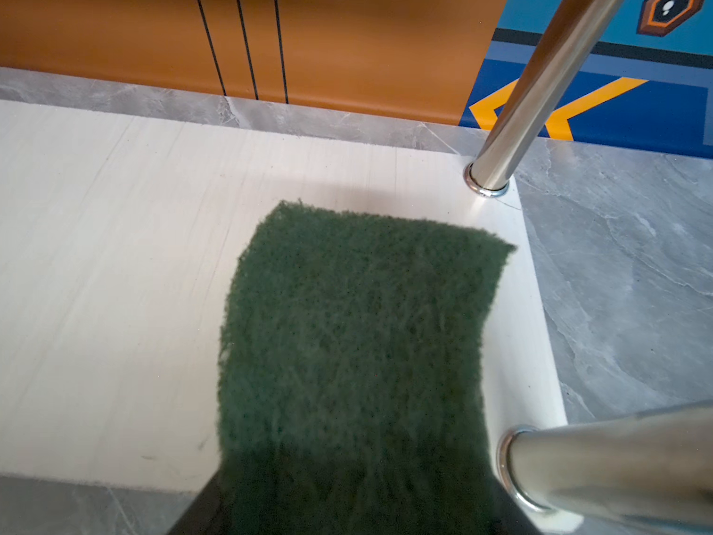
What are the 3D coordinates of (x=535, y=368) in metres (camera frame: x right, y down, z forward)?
(0.089, 0.047, 0.158)

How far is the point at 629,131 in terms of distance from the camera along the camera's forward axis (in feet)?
1.185

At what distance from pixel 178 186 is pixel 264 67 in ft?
0.696

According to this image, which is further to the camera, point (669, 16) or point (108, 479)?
point (669, 16)

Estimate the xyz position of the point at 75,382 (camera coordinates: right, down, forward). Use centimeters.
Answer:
(-12.5, 4.8, 13.9)

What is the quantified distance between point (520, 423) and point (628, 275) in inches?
8.10

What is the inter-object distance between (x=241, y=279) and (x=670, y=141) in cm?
50.0

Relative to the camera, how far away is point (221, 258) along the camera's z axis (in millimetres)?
173

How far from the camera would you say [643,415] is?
0.296 ft

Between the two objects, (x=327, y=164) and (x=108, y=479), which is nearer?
(x=108, y=479)

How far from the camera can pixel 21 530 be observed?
0.165m

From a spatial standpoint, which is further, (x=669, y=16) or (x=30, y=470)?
(x=669, y=16)

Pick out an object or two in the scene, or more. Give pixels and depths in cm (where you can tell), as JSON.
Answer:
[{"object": "chrome leg", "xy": [645, 477], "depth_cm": 8.0}, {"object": "wavy green-and-yellow sponge", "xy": [353, 354]}]

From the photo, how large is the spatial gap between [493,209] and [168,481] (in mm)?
214

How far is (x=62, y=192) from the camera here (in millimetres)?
185

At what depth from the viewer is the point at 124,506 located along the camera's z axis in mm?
173

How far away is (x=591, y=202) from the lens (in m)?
0.305

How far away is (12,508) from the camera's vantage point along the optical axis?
0.169 m
